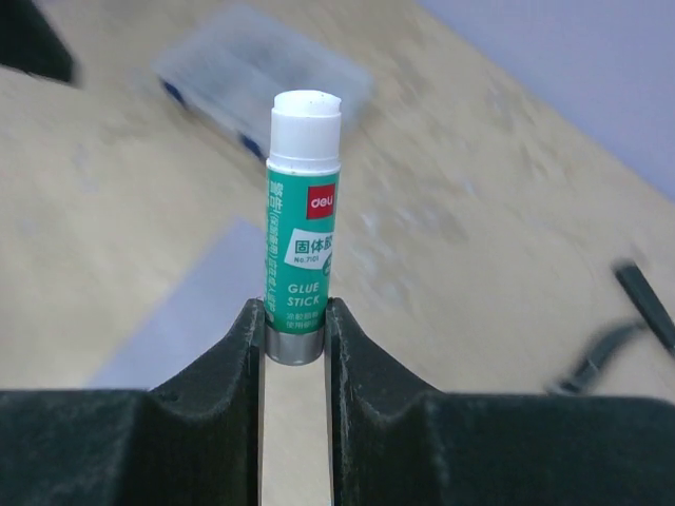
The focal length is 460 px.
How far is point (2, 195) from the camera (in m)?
0.480
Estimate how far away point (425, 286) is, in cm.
40.5
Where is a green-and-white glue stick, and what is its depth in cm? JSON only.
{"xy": [304, 155], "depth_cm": 11.1}
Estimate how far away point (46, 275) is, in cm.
43.3
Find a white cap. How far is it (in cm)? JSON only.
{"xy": [307, 118], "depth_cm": 10.8}
